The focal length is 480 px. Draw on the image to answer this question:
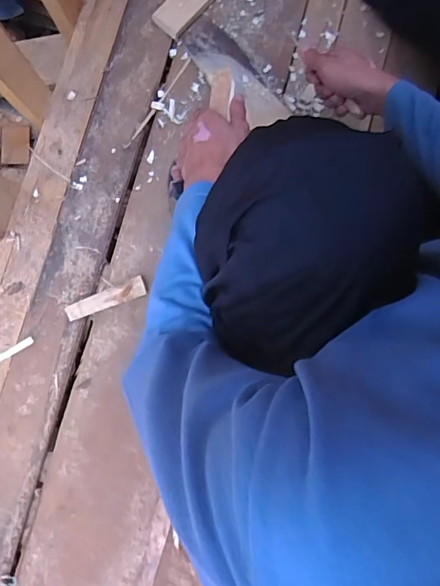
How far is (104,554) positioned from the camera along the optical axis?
30.48 inches

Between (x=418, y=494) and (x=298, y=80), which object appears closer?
(x=418, y=494)

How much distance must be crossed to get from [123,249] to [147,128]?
198 millimetres

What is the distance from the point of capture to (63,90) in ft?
2.312

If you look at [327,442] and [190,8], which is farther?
[190,8]

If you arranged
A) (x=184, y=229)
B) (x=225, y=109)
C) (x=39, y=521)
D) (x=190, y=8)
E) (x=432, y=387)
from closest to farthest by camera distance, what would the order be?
1. (x=432, y=387)
2. (x=184, y=229)
3. (x=225, y=109)
4. (x=190, y=8)
5. (x=39, y=521)

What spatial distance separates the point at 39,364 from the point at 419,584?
26.62 inches

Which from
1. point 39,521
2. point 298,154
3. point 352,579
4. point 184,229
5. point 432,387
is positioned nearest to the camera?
point 352,579

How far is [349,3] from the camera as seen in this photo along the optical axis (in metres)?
0.728

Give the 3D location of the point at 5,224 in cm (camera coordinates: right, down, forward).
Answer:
(-33.2, -10.8, 69.9)

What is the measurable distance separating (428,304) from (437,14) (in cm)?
60.8

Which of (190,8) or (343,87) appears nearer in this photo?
(343,87)

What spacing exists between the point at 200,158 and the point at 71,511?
1.812ft

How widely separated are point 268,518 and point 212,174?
396 millimetres

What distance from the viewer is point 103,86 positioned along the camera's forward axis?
70.9cm

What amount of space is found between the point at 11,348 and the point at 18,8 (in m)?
0.703

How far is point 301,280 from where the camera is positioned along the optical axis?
0.292 m

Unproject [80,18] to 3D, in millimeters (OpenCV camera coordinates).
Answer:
(-233, -459, 699)

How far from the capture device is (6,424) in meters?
0.745

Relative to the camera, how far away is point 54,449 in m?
0.756

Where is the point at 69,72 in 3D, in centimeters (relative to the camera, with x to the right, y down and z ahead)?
(-24.7, -36.1, 70.4)

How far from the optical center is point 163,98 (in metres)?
0.717

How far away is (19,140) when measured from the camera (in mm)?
1038
